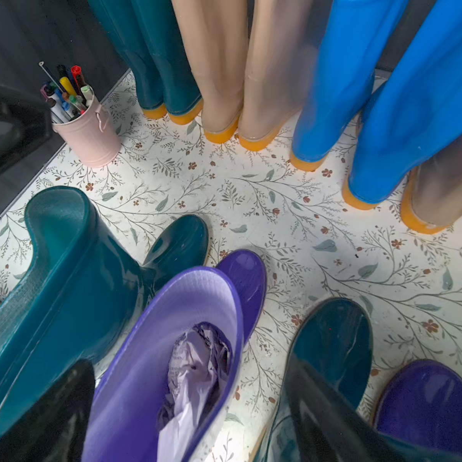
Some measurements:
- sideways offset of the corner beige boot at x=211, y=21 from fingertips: right 19mm
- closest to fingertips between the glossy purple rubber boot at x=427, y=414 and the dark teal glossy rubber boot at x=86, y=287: the dark teal glossy rubber boot
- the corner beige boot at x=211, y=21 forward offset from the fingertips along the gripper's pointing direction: 336mm
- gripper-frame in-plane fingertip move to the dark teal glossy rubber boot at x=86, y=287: left 71mm, down 20mm
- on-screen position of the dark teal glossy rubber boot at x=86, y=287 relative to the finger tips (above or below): above
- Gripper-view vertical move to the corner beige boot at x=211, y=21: up
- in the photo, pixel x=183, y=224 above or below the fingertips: above
